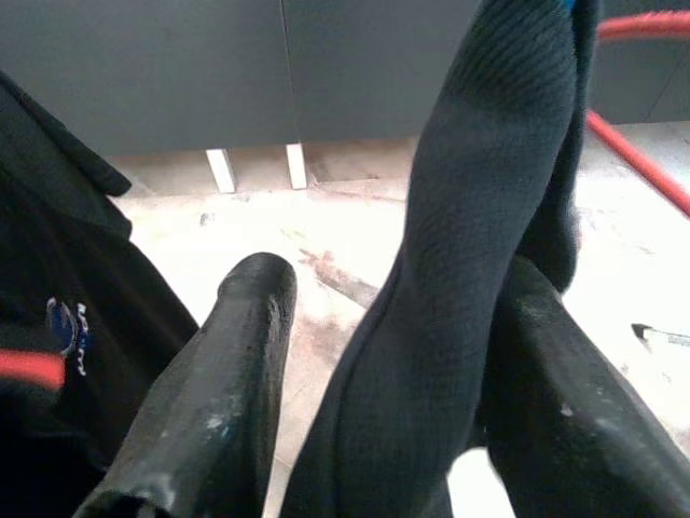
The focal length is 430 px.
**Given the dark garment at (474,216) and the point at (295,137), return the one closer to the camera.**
It's the dark garment at (474,216).

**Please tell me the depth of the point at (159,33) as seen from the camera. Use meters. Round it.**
Its depth is about 0.68 m.

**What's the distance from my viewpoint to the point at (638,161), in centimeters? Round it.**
The point at (638,161) sits about 20 cm away.

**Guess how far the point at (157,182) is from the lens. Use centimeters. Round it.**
About 109 cm from the camera.

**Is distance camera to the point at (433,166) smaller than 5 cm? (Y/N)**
N

